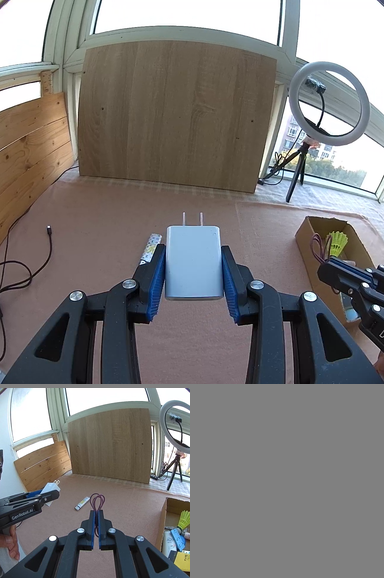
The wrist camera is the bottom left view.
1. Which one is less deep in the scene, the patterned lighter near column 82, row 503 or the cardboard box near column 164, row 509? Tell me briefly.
Closer: the cardboard box
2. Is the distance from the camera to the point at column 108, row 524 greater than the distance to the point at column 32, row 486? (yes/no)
no
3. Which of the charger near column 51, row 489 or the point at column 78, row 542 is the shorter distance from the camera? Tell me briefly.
The point at column 78, row 542 is the nearer one.
